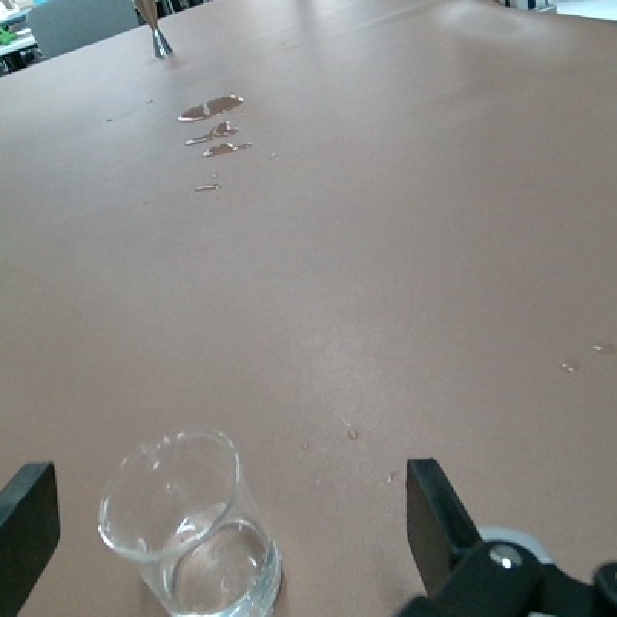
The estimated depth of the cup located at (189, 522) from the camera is 25.3 cm.
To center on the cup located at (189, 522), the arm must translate left.
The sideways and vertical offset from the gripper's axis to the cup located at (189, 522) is 2.5 cm left and 6.6 cm down.
